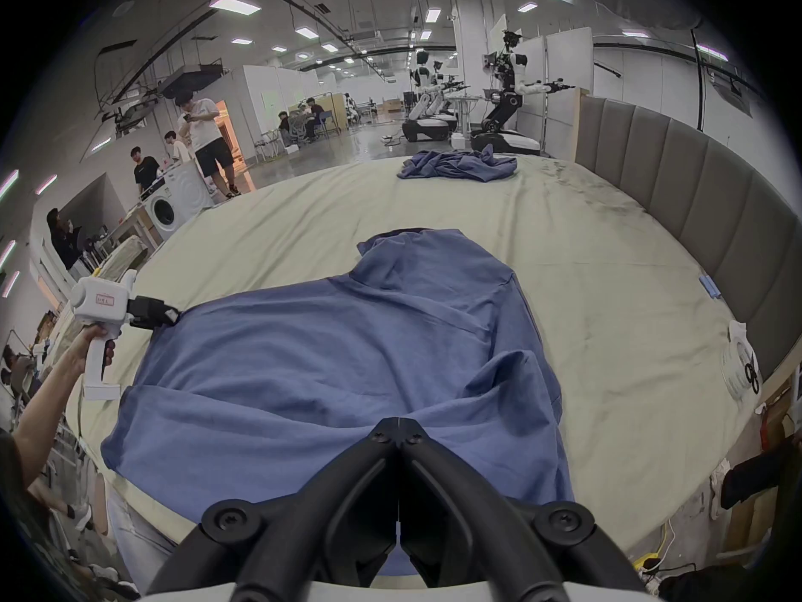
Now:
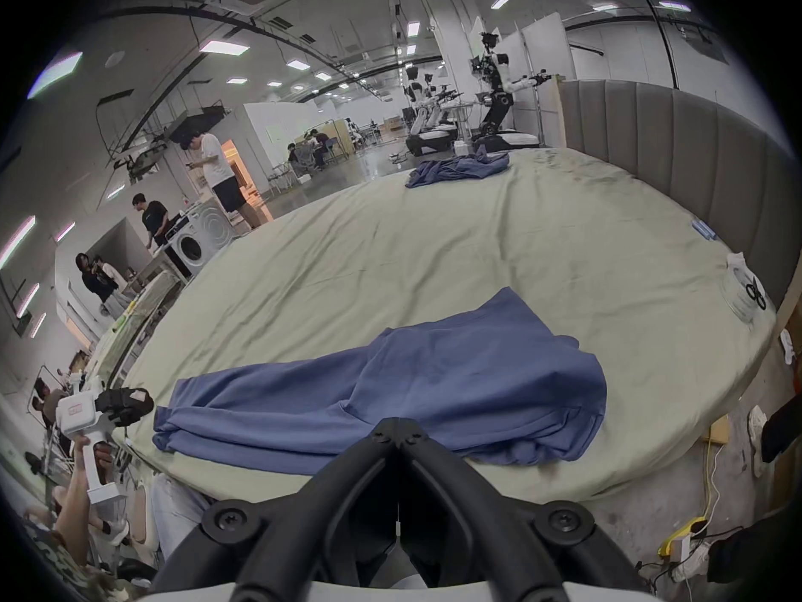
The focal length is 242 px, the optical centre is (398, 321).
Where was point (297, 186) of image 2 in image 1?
[283, 156]
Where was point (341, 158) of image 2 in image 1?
[333, 132]
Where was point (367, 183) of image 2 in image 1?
[356, 165]
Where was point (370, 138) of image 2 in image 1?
[366, 116]
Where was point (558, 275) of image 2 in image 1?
[569, 330]
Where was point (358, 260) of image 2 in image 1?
[331, 265]
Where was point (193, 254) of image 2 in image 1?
[166, 218]
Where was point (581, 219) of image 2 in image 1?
[595, 255]
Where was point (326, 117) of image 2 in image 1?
[325, 89]
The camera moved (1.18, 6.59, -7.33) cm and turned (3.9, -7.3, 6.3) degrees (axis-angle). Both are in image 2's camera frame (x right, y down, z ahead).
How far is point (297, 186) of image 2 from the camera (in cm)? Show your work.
Same point in image 1: (283, 156)
Lens distortion: too large to triangulate
Estimated depth ~ 526.1 cm
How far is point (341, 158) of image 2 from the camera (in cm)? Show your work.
Same point in image 1: (333, 132)
Lens distortion: too large to triangulate
Estimated depth ~ 603.7 cm
